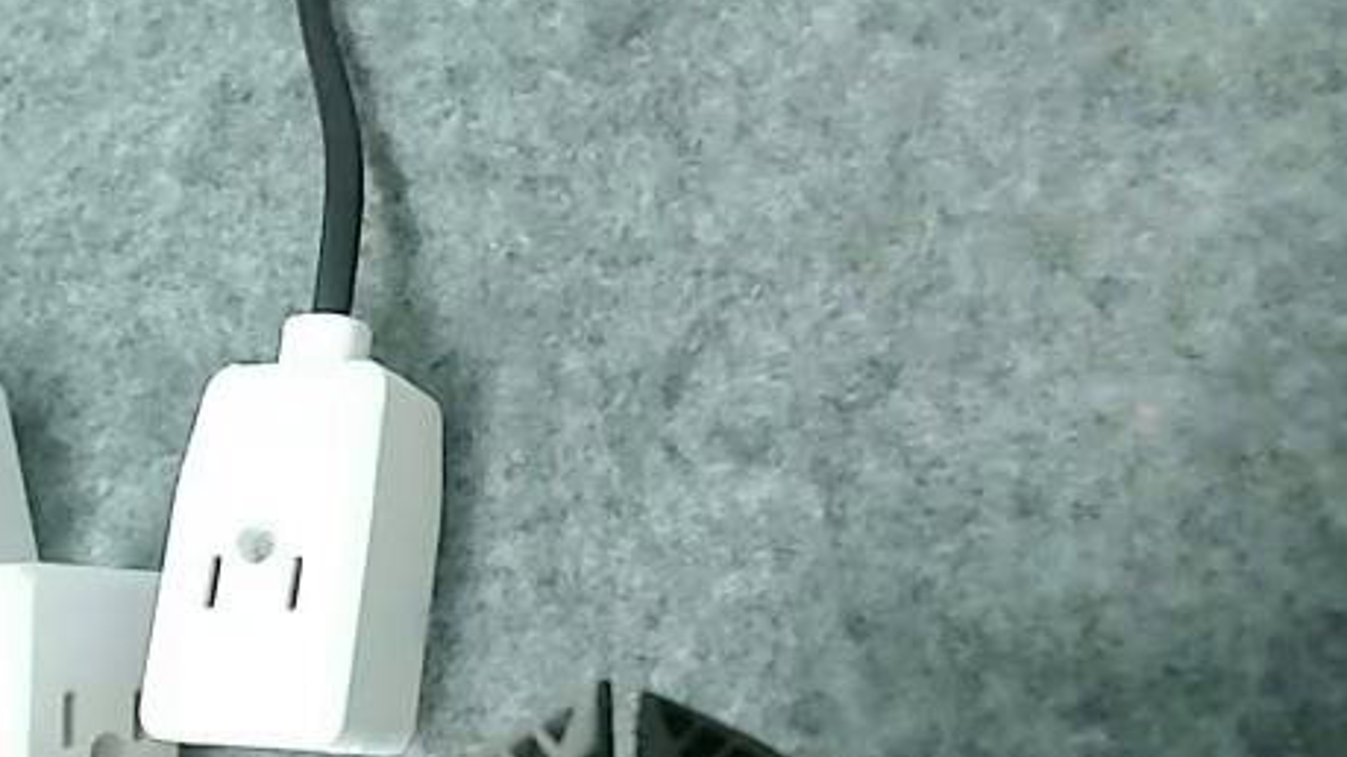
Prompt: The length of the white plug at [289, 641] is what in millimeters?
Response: 56 mm.

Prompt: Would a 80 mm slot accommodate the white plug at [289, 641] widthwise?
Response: Yes.

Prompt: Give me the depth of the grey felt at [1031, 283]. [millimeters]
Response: 162 mm.

